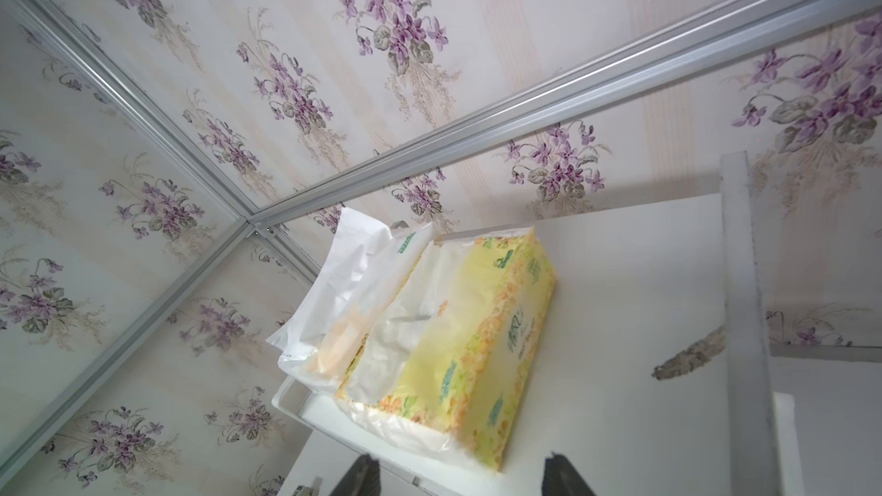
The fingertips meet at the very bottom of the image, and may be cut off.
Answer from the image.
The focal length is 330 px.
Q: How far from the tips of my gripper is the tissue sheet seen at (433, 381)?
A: Around 0.066 m
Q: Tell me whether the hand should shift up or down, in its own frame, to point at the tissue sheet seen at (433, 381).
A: Down
